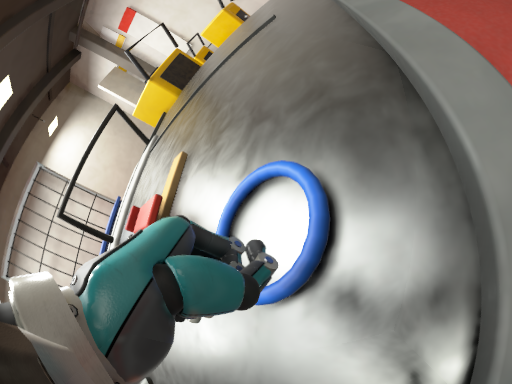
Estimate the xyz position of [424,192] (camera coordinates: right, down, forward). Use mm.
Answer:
(94, 0, 87)

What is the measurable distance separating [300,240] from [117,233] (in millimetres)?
1213

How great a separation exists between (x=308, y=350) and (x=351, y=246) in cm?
7.2

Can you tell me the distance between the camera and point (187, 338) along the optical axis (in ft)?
0.615

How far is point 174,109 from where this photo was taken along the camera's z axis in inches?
50.76

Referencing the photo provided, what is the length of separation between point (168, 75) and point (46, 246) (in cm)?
529.6

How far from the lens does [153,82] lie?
1449mm

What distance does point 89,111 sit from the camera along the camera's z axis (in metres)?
4.290

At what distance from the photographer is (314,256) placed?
0.114 meters

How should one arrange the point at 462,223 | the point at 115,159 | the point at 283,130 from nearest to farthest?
1. the point at 462,223
2. the point at 283,130
3. the point at 115,159

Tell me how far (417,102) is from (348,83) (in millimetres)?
75

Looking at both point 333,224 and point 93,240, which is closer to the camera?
point 333,224

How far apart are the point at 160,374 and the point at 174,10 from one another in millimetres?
4739

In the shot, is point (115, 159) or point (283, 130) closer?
point (283, 130)

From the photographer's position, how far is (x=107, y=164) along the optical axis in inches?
178.76

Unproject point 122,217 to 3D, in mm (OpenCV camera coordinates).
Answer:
(-798, 152, 1032)

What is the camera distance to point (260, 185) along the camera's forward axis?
0.200m

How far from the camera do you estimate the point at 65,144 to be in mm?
3673

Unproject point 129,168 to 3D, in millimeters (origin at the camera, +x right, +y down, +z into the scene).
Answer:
(-3597, -668, 5006)

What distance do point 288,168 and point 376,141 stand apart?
7.1 centimetres

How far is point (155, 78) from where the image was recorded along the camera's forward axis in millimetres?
1460

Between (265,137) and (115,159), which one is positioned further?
(115,159)

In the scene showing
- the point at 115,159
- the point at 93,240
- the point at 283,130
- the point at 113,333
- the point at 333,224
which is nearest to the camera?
the point at 113,333
